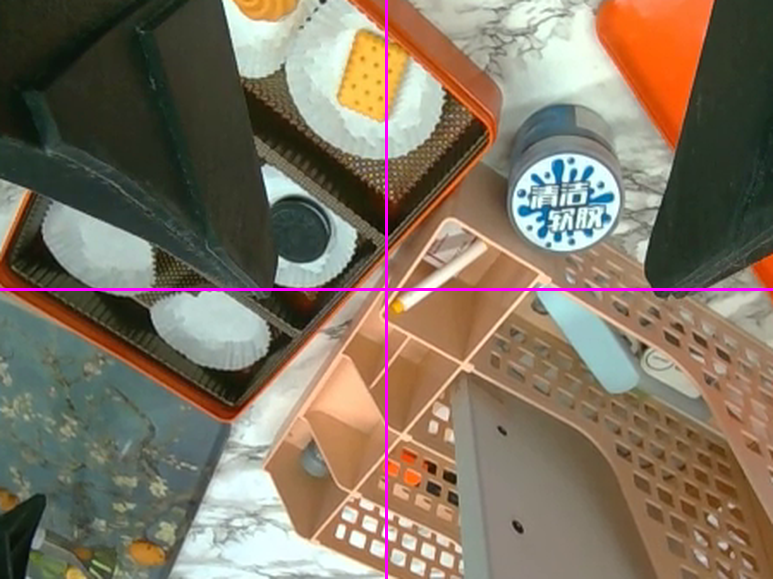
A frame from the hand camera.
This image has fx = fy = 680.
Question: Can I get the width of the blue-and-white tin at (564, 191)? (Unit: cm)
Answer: Approximately 6.1 centimeters.

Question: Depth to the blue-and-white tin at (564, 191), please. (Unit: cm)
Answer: Approximately 36.7 centimeters.

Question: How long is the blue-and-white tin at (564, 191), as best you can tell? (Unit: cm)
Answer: Approximately 8.5 centimeters.

